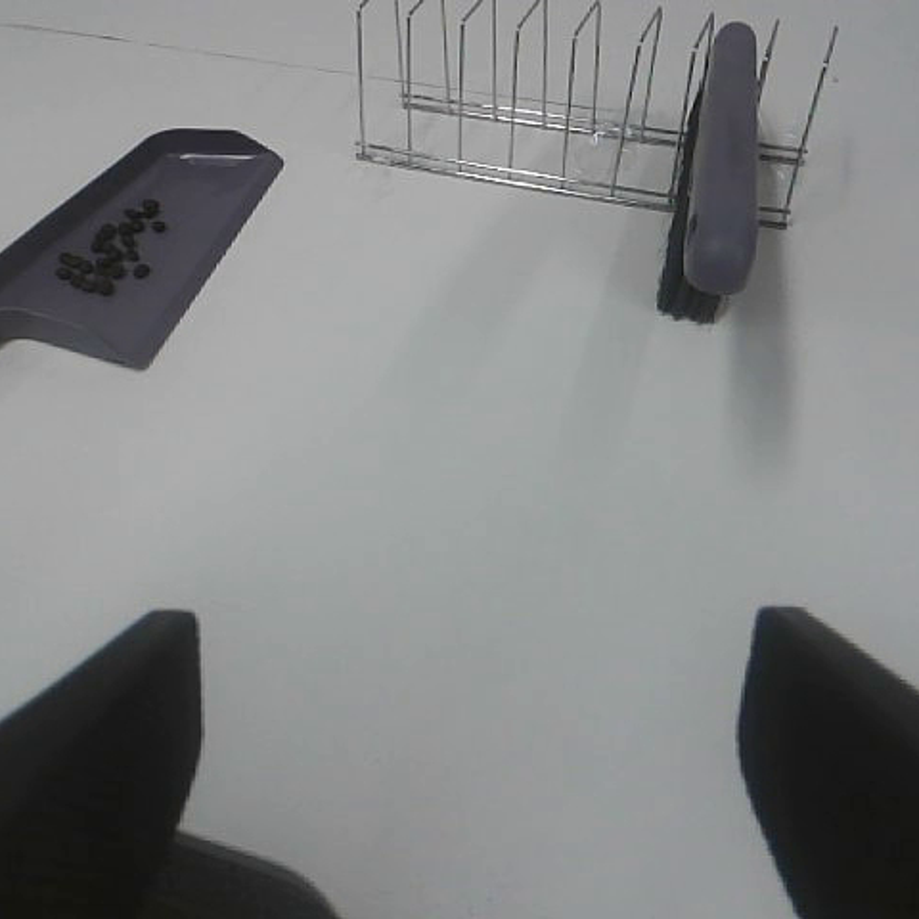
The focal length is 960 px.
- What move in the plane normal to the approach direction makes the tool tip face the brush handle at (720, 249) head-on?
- 10.4 cm right and 0.2 cm up, roughly.
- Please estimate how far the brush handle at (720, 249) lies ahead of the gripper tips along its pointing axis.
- 27.7 cm forward.
